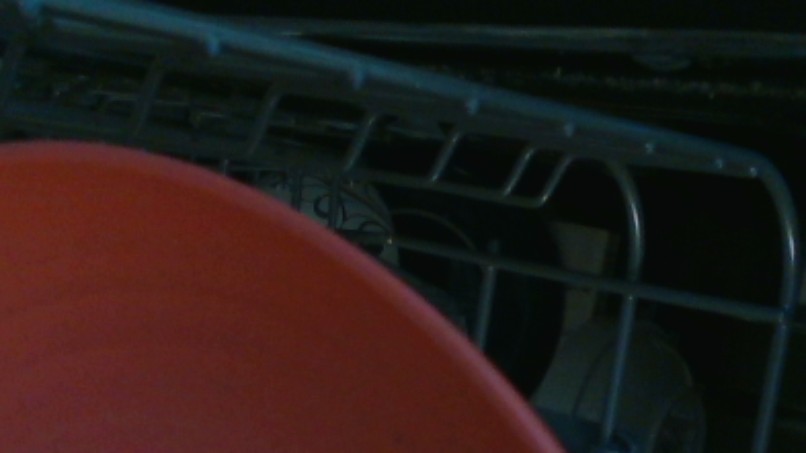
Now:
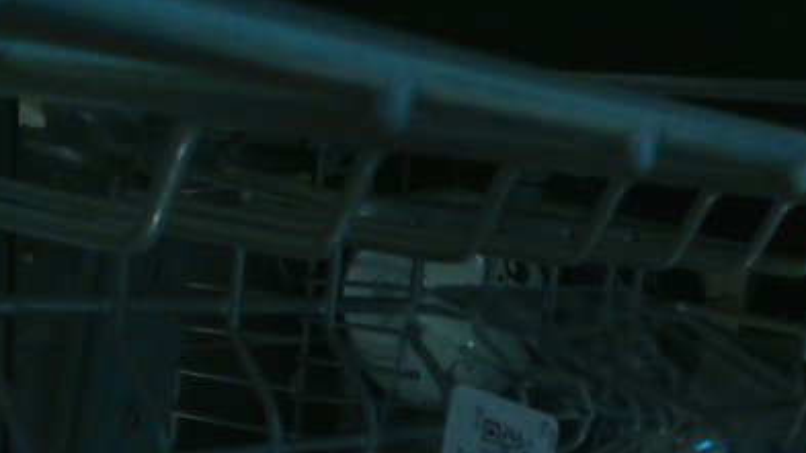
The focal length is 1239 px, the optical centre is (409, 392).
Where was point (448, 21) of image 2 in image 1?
out of view
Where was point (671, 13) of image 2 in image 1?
out of view
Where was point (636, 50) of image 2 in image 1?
out of view
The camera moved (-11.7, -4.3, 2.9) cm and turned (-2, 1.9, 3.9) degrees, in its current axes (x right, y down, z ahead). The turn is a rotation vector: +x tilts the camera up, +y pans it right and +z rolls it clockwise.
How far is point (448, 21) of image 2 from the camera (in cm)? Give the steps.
Match in image 1: out of view, so can't triangulate
Depth by eye ≈ 45.4 cm
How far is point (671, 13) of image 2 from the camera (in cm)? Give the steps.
Match in image 1: out of view, so can't triangulate
Depth by eye ≈ 39.1 cm
